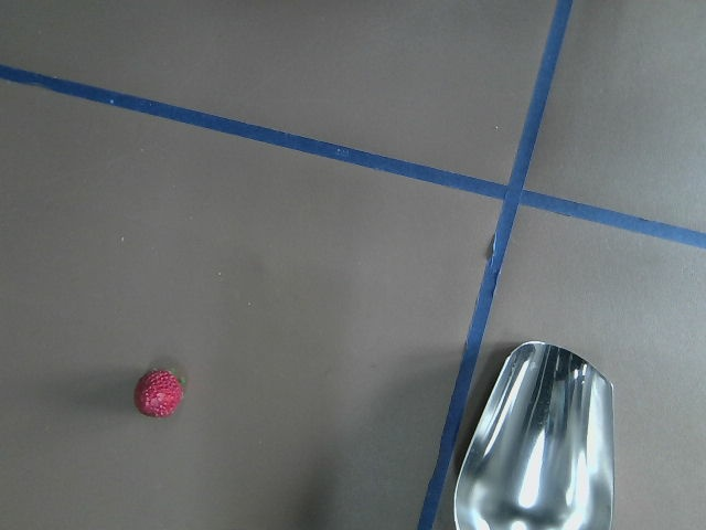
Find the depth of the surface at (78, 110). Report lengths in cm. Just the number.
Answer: 36.1
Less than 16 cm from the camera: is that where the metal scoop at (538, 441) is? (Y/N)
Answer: N.
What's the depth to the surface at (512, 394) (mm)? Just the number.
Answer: 334
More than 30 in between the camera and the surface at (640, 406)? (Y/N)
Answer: N.
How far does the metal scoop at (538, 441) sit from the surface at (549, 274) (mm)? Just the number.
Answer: 109
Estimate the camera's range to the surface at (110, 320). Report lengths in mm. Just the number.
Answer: 363
